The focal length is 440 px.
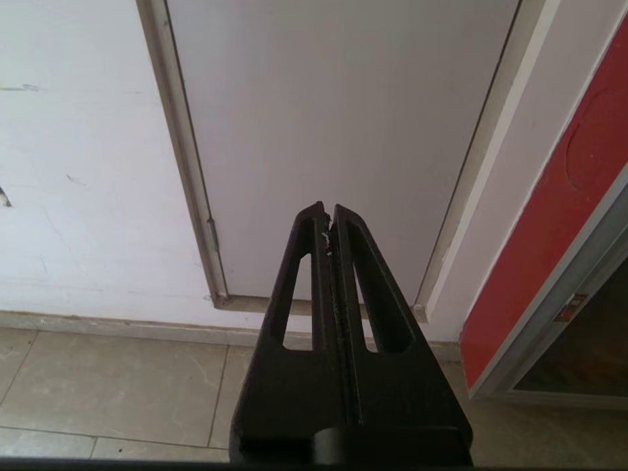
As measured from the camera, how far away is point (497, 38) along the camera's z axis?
0.675 m

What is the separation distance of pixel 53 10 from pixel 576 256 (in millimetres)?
869

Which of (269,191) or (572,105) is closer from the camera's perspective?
(572,105)

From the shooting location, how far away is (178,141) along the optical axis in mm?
832

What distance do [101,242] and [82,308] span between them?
34.0cm

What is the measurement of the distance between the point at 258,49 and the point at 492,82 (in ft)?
1.249

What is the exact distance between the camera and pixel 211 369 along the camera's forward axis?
125.3cm

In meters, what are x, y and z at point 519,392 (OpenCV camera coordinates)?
(0.477, 0.366, 1.053)

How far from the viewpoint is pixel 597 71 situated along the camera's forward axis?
66.2cm

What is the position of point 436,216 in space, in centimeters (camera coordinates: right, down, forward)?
(25.8, -4.0, 95.0)

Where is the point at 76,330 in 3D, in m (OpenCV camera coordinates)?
(-0.719, 0.288, 1.306)

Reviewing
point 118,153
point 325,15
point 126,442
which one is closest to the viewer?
point 325,15

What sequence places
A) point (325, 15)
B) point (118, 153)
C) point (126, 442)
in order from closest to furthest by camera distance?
point (325, 15)
point (118, 153)
point (126, 442)

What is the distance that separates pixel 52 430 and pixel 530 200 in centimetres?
128.4

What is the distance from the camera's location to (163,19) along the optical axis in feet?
2.219

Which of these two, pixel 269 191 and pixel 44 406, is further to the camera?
pixel 44 406

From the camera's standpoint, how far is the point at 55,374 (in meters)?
1.235

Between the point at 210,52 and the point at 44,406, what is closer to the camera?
the point at 210,52

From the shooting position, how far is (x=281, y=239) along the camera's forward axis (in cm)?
101.2

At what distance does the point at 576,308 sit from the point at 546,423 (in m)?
0.544

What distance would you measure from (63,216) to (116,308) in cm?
36.4

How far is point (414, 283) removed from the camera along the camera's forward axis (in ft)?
3.667

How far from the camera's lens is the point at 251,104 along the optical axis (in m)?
0.774
